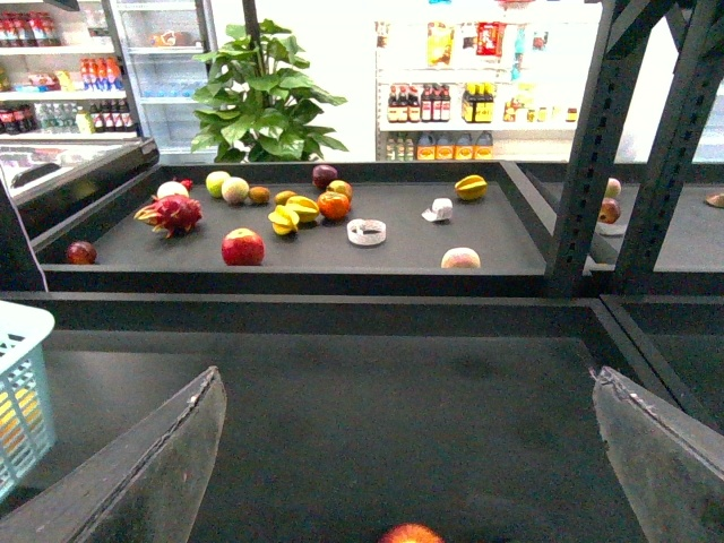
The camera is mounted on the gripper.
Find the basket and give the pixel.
[17, 386]
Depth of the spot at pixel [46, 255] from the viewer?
1.021 meters
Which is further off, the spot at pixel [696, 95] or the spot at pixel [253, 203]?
The spot at pixel [253, 203]
